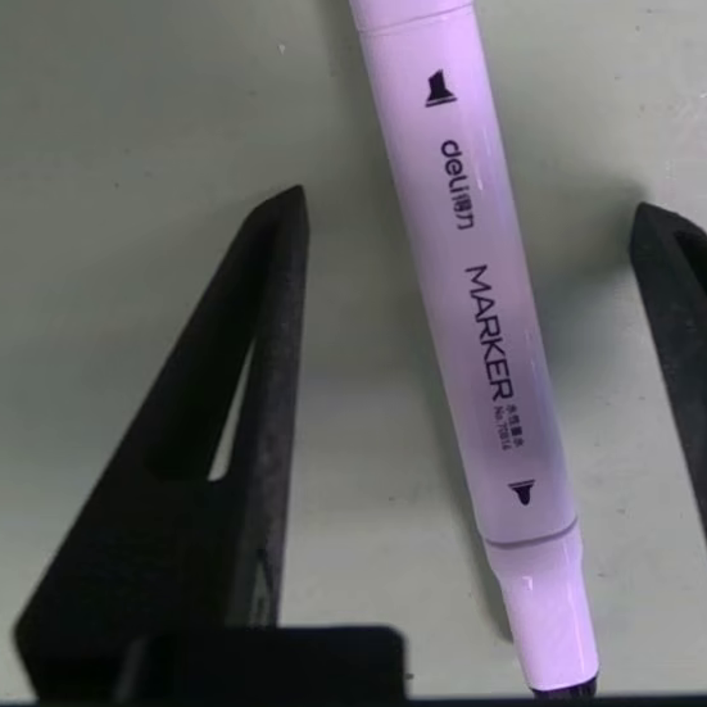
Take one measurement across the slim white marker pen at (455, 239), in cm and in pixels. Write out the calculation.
True size: about 1.5 cm
Edge pixels: (412, 249), (519, 227)
Apparent size = sqrt((519 - 412)^2 + (249 - 227)^2) = 109 px
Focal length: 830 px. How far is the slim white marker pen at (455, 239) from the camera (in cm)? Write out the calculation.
Depth = focal length * true size / apparent size = 830 * 1.5 / 109 = 11.4 cm
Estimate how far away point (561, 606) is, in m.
0.134
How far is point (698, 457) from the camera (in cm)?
10.8
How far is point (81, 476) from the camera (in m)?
0.140
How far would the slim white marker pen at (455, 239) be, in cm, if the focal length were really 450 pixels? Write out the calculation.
Depth = focal length * true size / apparent size = 450 * 1.5 / 109 = 6.2 cm
